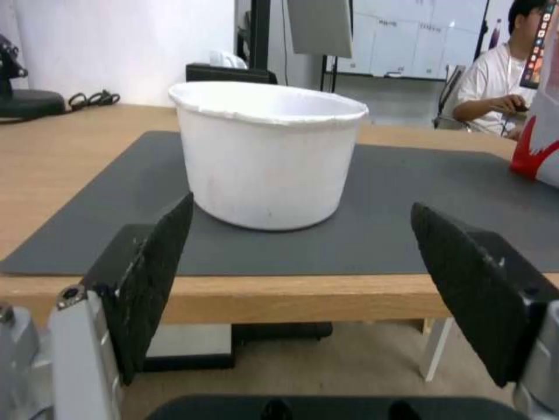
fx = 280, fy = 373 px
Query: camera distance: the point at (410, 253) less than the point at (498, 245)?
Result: Nope.
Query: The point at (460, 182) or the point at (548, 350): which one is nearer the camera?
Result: point at (548, 350)
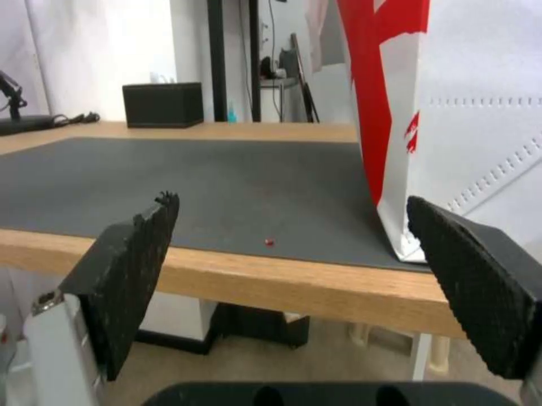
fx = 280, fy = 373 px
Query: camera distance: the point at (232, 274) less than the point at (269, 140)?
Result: Yep.
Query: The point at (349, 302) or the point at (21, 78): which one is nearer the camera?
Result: point at (349, 302)
